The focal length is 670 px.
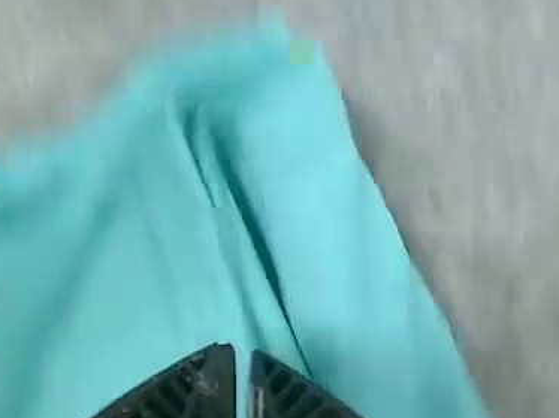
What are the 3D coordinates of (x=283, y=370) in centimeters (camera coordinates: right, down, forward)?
(0.1, 3.0, 12.1)

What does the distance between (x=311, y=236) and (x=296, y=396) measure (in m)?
0.090

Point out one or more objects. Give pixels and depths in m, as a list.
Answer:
- folded teal cotton shirt (236, 241): 0.200 m

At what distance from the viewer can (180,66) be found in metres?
0.204

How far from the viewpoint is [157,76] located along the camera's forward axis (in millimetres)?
202

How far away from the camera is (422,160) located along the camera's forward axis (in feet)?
0.721

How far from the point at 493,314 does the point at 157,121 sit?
12.4cm

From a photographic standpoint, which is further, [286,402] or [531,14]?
[531,14]

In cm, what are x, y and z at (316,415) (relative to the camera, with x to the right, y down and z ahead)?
(0.6, 3.3, 10.7)

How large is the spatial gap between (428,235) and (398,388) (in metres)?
0.051

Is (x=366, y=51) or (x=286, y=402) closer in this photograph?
(x=286, y=402)

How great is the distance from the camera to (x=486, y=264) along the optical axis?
221 millimetres

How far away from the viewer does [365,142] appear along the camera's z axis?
21.6 centimetres

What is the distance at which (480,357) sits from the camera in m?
0.218

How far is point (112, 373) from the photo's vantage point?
19.4 centimetres

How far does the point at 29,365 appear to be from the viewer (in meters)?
0.190

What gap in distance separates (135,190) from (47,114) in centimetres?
3.3

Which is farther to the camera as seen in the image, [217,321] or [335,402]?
[217,321]
